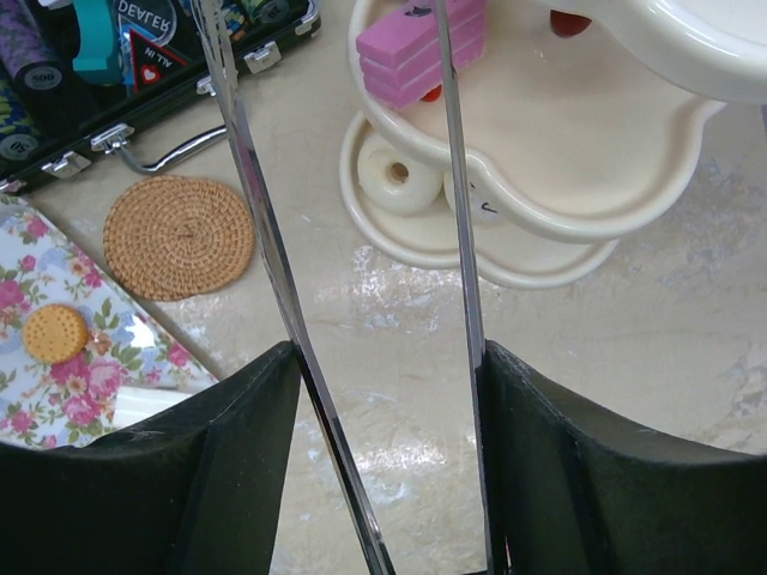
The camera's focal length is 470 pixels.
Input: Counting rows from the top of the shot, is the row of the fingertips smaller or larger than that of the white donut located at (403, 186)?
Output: larger
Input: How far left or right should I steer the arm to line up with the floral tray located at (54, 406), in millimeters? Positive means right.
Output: -281
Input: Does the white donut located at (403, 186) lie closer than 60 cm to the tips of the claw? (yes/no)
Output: yes
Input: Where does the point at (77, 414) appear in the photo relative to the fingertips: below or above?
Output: below
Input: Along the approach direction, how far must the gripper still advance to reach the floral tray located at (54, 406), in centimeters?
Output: 9.5
